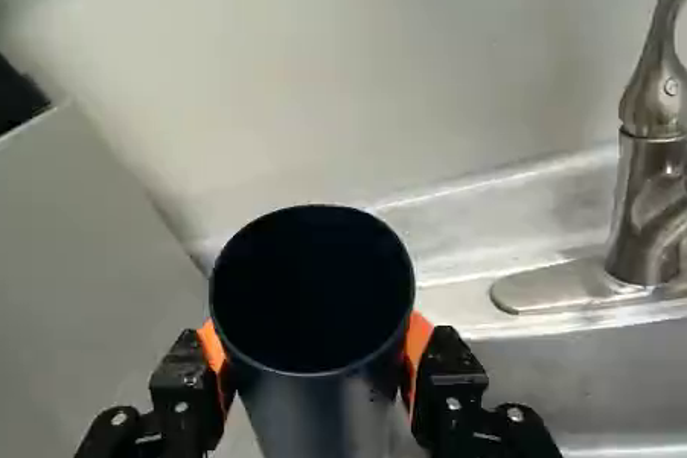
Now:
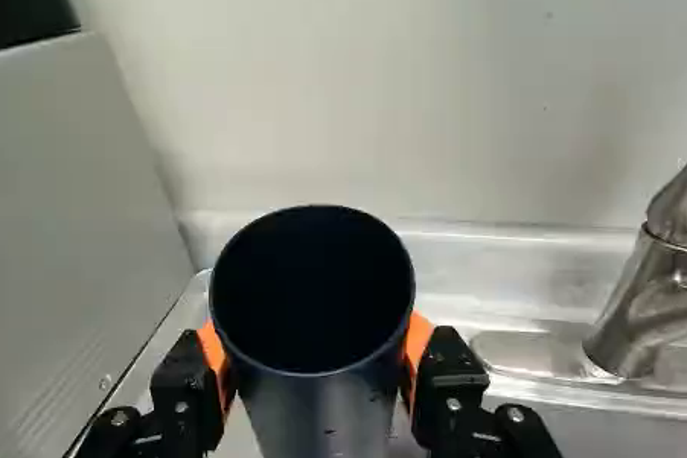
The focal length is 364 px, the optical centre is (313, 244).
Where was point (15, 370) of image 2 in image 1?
[73, 415]
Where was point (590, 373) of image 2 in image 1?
[615, 291]
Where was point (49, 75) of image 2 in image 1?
[33, 153]
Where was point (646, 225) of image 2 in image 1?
[623, 128]
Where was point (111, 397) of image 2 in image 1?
hidden
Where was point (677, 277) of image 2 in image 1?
[668, 170]
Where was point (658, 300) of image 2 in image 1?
[655, 198]
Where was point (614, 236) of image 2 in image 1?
[609, 147]
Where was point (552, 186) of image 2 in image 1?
[529, 116]
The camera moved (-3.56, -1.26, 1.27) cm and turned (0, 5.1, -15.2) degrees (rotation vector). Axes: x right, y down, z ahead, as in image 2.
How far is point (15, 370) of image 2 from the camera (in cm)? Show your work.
Same point in image 1: (73, 415)
Lens distortion: small
With the camera's turn undone = (73, 415) rotated by (0, -5.1, 15.2) degrees = (-17, 349)
Parallax in x = -17 − 15 = -32 px
Pixels from centre = -17 − 313 = -330 px
Depth = (focal length × move right − pixels from centre × move ahead) / parallax = (364 × (-3.56) − (-330) × 1.27) / (-32) = (-1295.84 − (-419.1)) / (-32) = -876.74 / (-32) = 27.4 cm
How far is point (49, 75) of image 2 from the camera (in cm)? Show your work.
Same point in image 1: (33, 153)
Lens distortion: small
With the camera's turn undone = (33, 153) rotated by (0, -5.1, 15.2) degrees = (15, 66)
Parallax in x = 15 − 49 = -34 px
Pixels from centre = 15 − 313 = -298 px
Depth = (focal length × move right − pixels from centre × move ahead) / parallax = (364 × (-3.56) − (-298) × 1.27) / (-34) = (-1295.84 − (-378.46)) / (-34) = -917.38 / (-34) = 27.0 cm
